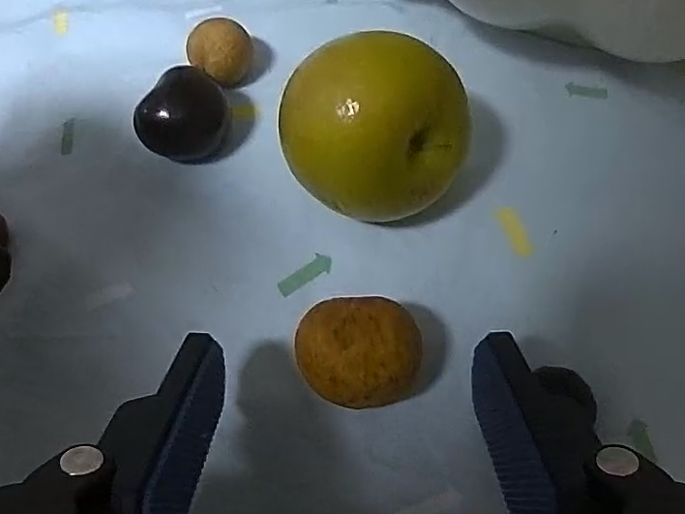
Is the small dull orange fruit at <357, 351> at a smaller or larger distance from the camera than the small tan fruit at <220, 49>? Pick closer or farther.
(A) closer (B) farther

A

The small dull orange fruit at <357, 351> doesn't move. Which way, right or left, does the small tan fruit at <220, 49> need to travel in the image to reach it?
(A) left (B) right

B

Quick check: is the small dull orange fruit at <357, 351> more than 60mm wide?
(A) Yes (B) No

B

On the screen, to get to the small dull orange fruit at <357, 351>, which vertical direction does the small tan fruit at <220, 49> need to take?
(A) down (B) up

A

